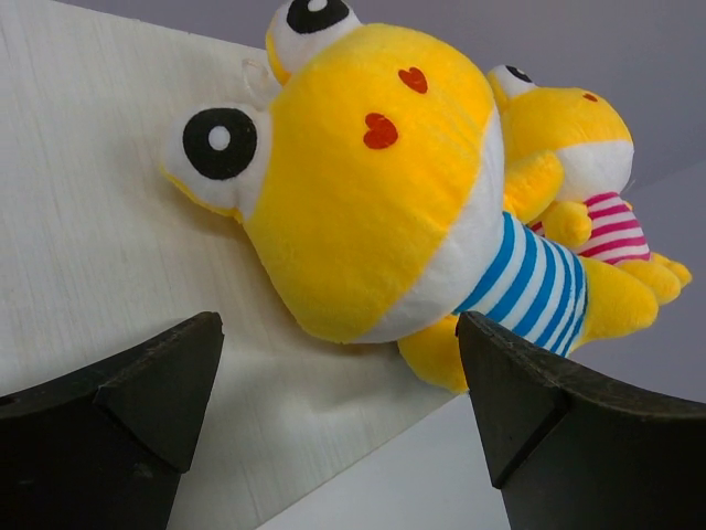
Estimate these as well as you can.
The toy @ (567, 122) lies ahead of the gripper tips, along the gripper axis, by 17.4 centimetres.
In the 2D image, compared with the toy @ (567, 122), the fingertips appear lower.
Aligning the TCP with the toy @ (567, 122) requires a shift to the right.
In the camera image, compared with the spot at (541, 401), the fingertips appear higher.
